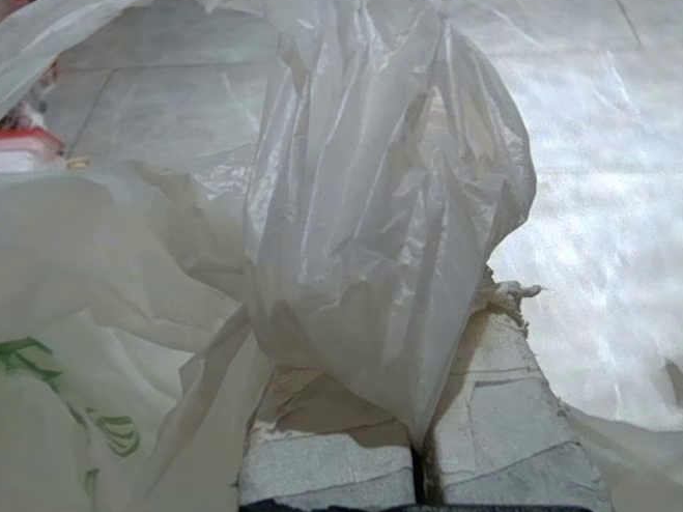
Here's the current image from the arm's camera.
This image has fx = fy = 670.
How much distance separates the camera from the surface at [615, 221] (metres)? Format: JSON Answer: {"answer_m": 1.141}
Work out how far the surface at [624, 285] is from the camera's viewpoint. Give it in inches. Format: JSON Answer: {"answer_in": 41.1}
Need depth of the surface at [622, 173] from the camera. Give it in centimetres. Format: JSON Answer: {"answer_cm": 122.2}
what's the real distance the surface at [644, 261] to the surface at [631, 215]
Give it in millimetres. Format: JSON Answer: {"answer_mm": 109}
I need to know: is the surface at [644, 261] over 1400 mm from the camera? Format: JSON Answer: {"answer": false}
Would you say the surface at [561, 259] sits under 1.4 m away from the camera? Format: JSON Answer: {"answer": true}
